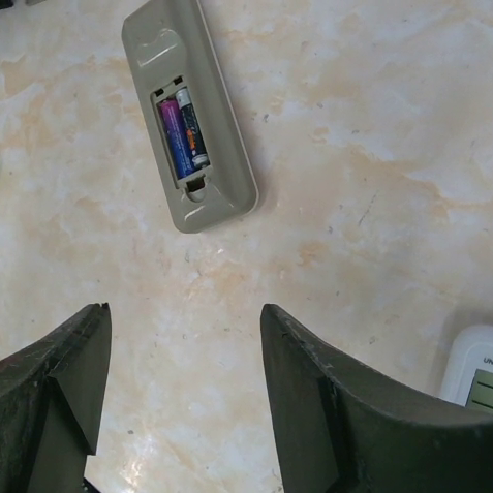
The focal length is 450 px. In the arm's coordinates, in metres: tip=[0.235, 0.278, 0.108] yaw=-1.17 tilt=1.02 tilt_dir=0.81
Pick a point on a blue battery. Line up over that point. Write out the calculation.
Blue battery: pixel (171, 114)
Going straight down, the gripper lands at: (285, 295)
Offset right in the image ≈ -0.054 m
Offset up in the image ≈ 0.096 m
Image right, in the arm's axes = (cos(yaw), sin(yaw)) = (cos(-1.17), sin(-1.17)) = (0.390, -0.921)
Image up, in the arm's axes = (-sin(yaw), cos(yaw)) = (0.921, 0.390)
Move = offset right × image right + offset up × image up = -0.054 × (0.390, -0.921) + 0.096 × (0.921, 0.390) = (0.067, 0.087) m
Target = tip + move = (0.235, 0.278) + (0.067, 0.087) = (0.302, 0.365) m
Distance to move = √(0.067² + 0.087²) = 0.110 m
Lined up already (within 0.02 m)? 0.110 ≥ 0.02, so no
